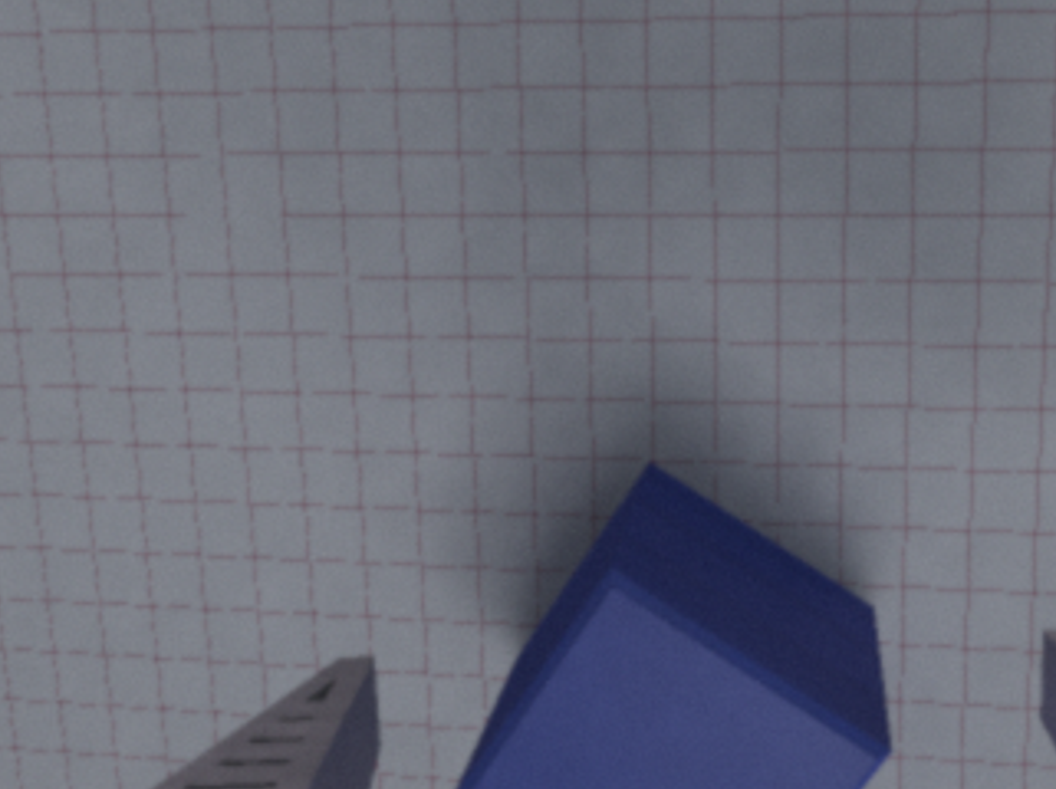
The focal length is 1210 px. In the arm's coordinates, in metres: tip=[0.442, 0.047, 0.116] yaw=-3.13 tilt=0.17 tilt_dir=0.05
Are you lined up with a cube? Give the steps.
Cube: pixel (679, 698)
Spot straight below the gripper: (741, 476)
Offset right in the picture ~ -0.005 m
Offset up in the picture ~ -0.013 m
Picture right, in the arm's axes = (cos(yaw), sin(yaw)) = (cos(-3.13), sin(-3.13)) = (-1.000, -0.012)
Picture up, in the arm's axes = (-sin(yaw), cos(yaw)) = (0.012, -1.000)
Move = offset right * picture right + offset up * picture up = -0.005 * (-1.000, -0.012) + (-0.013) * (0.012, -1.000) = (0.005, 0.013) m
Goal = tip + move = (0.442, 0.047) + (0.005, 0.013) = (0.447, 0.060) m
Length of the move = sqrt(0.005**2 + 0.013**2) = 0.014 m
Lined up (within 0.02 m)? 0.014 < 0.02, so yes
